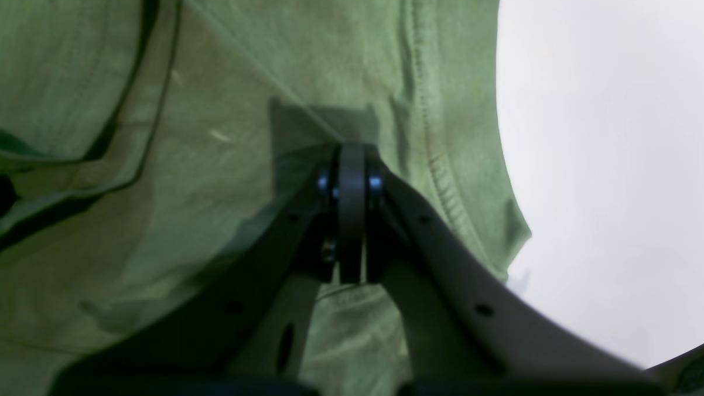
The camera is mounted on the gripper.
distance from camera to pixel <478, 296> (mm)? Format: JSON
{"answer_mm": 59}
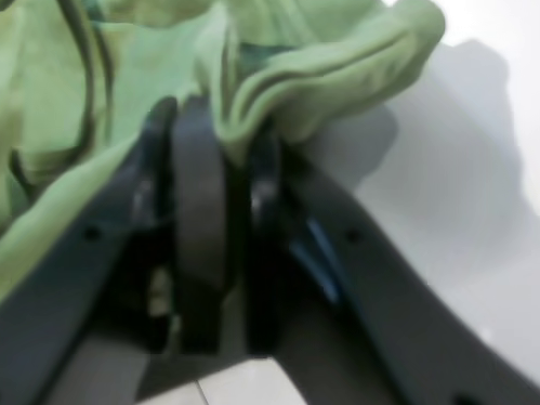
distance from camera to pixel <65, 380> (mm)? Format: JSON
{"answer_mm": 62}
